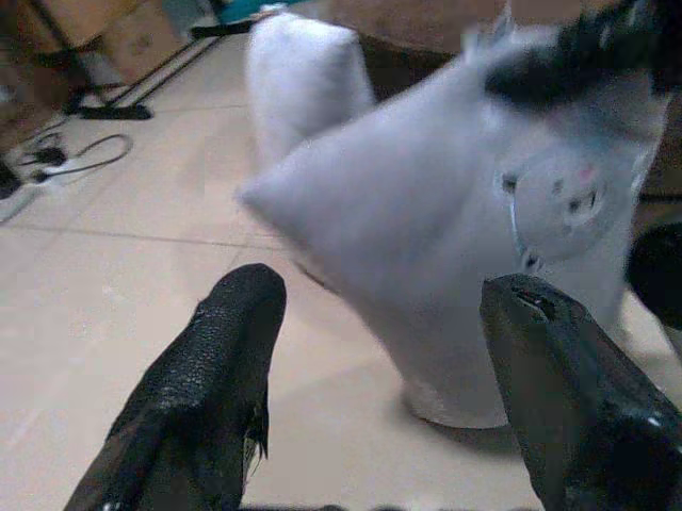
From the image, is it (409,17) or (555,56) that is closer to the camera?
(555,56)

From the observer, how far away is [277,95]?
54.1 cm

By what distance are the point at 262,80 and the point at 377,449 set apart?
492mm

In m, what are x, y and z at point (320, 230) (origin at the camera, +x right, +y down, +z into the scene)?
(-0.018, -0.015, 0.279)

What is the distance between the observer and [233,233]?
2.958 ft

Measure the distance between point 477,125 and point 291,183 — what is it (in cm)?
11.9

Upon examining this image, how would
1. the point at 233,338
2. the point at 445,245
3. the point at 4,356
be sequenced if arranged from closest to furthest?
the point at 233,338 < the point at 445,245 < the point at 4,356

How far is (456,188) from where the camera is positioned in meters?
0.272

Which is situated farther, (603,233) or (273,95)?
(273,95)

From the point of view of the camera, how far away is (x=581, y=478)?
65 mm

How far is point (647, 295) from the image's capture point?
35.9cm

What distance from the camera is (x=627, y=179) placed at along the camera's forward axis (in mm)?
285

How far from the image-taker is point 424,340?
34.4cm

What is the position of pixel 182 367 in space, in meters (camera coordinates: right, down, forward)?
(-0.024, 0.016, 0.062)

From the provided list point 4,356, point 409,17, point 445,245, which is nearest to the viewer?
point 445,245

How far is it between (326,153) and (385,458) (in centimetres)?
41.2

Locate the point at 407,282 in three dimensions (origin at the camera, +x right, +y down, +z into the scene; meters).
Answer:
(0.041, 0.020, 0.301)

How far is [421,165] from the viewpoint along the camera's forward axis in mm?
264

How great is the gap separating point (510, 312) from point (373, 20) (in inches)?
20.21

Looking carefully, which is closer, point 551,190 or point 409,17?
point 551,190

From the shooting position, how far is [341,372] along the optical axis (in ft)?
2.026

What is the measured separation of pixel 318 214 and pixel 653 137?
220mm

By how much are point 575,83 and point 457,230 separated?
0.106 m
